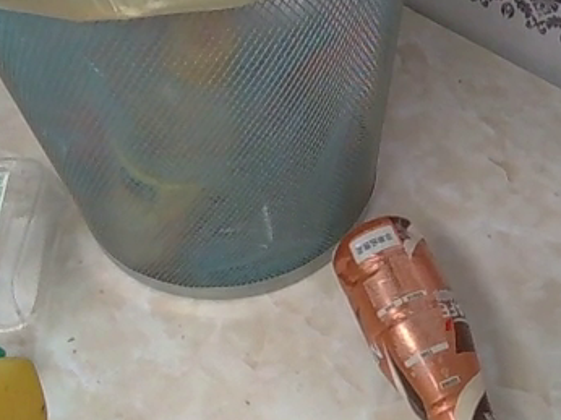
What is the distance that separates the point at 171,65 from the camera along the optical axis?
0.269 metres

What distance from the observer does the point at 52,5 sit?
0.238 m

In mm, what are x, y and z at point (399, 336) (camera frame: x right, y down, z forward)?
(66, 69, 352)

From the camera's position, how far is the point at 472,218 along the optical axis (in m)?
0.454

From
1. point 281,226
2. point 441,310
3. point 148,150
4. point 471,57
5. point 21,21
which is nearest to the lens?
point 21,21

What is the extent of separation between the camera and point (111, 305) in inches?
17.02

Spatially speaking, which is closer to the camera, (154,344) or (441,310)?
(441,310)

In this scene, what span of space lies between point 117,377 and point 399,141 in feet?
0.870

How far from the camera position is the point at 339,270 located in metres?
0.390

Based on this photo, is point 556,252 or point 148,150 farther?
point 556,252

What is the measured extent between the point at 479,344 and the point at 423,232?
89 millimetres

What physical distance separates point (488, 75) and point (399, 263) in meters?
0.261

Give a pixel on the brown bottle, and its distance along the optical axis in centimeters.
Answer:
(417, 346), 34.5 centimeters

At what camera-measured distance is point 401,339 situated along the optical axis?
0.351 metres

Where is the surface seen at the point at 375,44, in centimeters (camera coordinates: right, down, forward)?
(4.8, -8.3, 31.3)

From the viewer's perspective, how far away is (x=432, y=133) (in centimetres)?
50.7

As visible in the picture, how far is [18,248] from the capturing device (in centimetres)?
40.1

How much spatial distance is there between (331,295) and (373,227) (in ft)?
0.226
